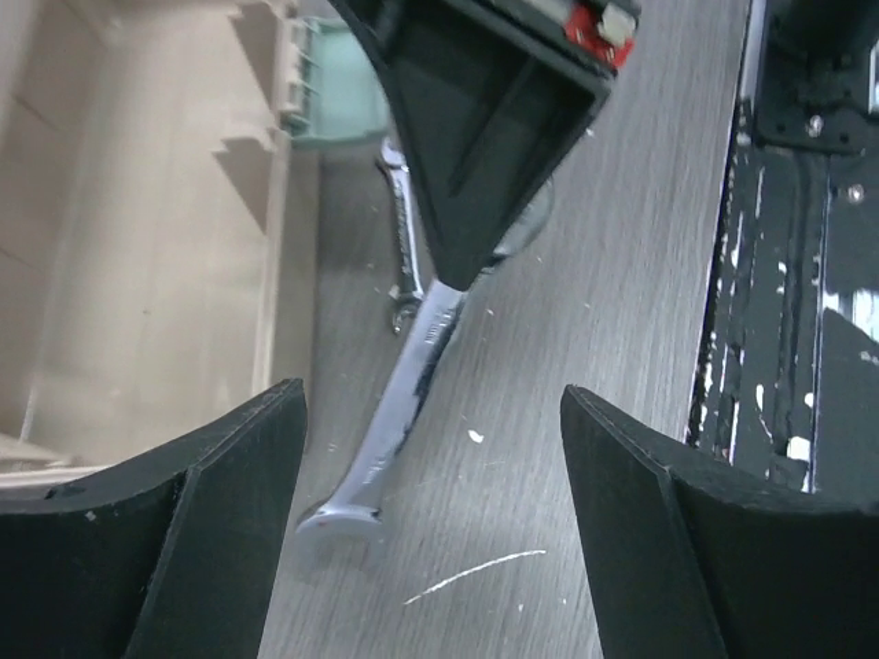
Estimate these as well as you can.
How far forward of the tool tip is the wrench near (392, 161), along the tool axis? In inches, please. 10.4
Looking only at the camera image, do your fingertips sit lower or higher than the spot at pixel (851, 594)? higher
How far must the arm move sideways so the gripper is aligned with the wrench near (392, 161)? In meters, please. left by 0.034
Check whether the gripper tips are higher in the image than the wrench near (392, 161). no
